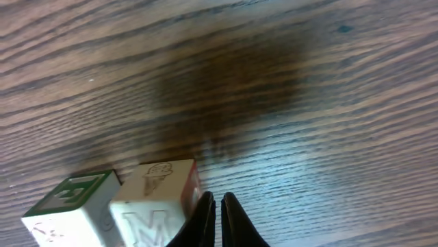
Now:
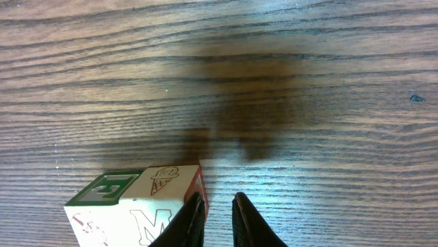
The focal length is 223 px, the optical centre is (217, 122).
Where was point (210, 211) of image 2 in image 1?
hidden
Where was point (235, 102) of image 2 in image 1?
[162, 76]
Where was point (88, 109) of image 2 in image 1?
[21, 118]
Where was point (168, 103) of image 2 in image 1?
[96, 94]
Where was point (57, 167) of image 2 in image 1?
[11, 186]
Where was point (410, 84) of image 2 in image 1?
[334, 14]
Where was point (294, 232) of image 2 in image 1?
[262, 199]
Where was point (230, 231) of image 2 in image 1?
hidden
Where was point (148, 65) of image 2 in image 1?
[63, 58]
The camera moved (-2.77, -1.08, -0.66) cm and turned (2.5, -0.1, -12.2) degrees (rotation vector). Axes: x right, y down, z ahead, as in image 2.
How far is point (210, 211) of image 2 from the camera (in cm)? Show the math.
In image 1: hidden, so can't triangulate
Depth ≈ 12.5 cm
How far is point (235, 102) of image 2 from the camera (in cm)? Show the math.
In image 1: (162, 76)
Lens distortion: small
With the camera's turn undone = (162, 76) rotated by (-2.5, 0.1, 12.2) degrees = (173, 76)
Shift in x = 173 − 235 = -62 px
Pixels from centre = 173 − 217 = -44 px
Depth = (focal length × move right − pixels from centre × move ahead) ÷ shift = (223 × (-2.77) − (-44) × (-0.66)) ÷ (-62) = (-617.71 − 29.04) ÷ (-62) = -646.75 ÷ (-62) = 10.4 cm
